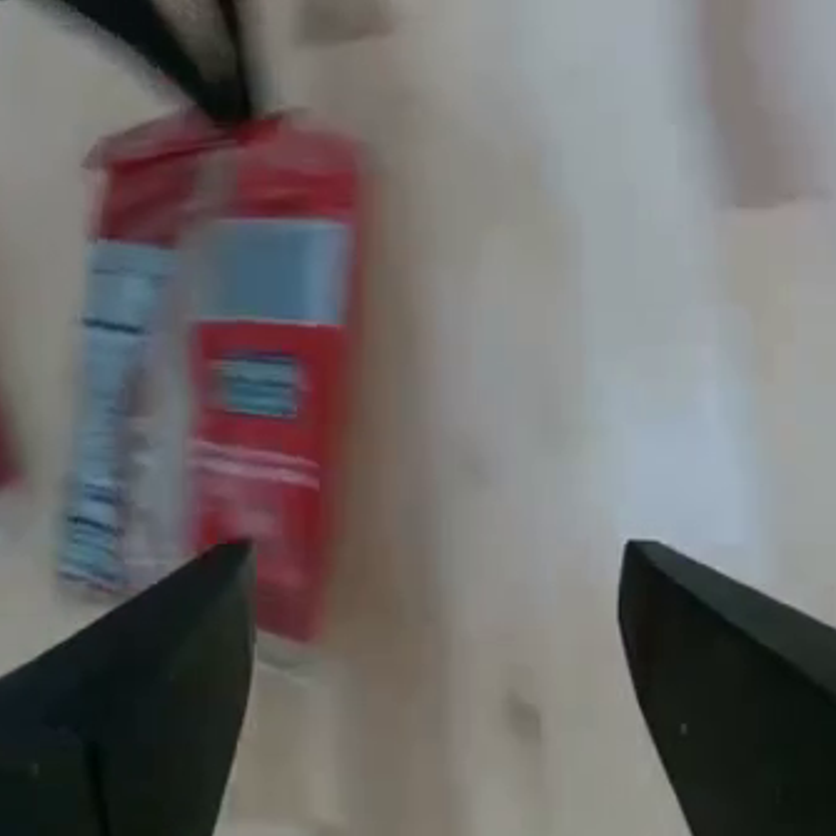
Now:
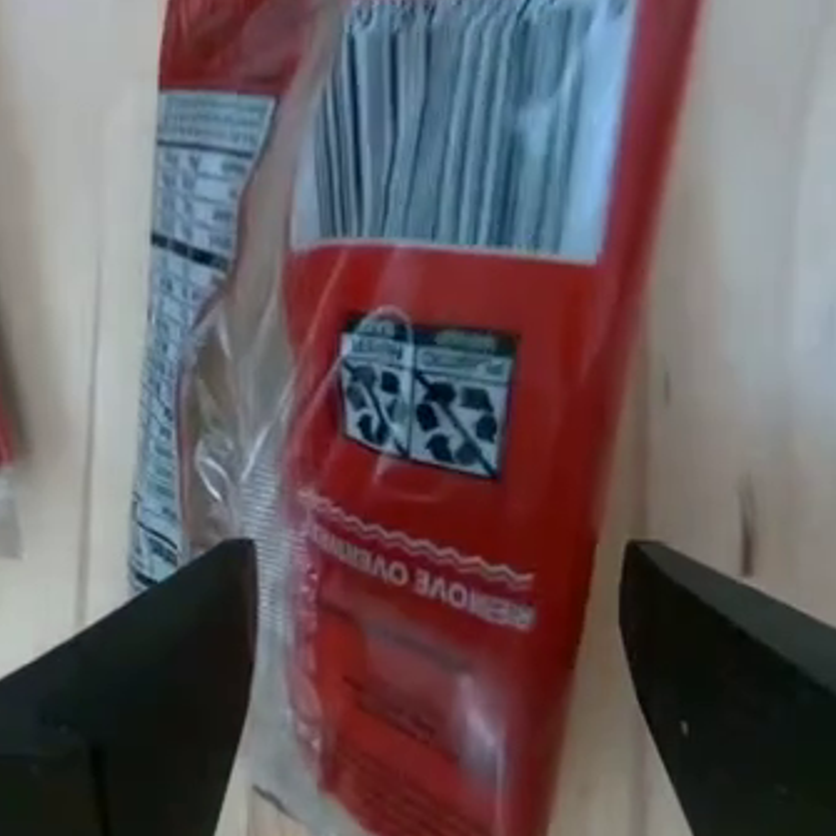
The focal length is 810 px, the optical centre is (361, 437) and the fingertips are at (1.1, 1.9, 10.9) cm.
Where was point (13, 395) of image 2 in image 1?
[5, 433]
